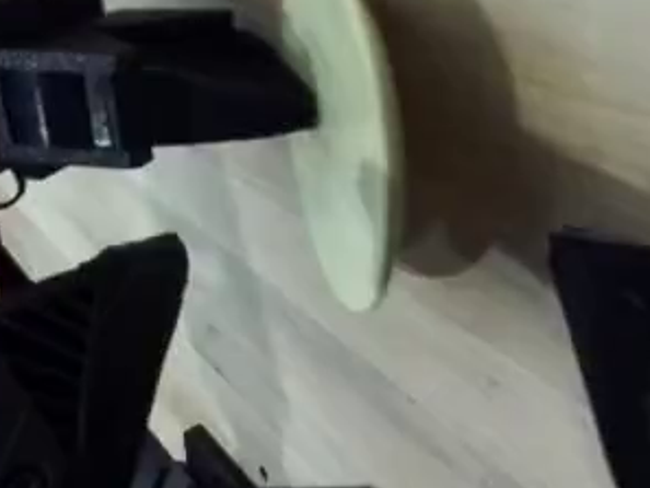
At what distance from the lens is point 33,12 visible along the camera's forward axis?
0.279m

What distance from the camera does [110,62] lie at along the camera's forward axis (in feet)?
0.788

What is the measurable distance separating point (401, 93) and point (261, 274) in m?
0.150

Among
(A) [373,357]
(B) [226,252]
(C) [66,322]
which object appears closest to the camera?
(C) [66,322]

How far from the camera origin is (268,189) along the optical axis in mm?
345

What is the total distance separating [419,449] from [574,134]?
0.512 ft

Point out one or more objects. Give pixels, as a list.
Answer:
- plate [351, 136]

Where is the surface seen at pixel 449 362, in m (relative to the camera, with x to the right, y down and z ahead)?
(0.043, 0.040, 0.277)

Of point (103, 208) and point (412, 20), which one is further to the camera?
point (103, 208)

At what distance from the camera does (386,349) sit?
0.308m

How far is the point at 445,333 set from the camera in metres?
0.274

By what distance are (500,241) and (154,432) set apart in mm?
438

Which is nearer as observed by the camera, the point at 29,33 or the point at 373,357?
the point at 29,33

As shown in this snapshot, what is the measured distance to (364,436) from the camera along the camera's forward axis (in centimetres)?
34.6

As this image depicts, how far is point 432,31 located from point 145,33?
0.115 m

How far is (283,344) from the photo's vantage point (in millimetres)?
381

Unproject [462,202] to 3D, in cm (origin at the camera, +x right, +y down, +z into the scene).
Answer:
(4.3, -1.3, 24.5)

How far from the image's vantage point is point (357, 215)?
0.241 metres
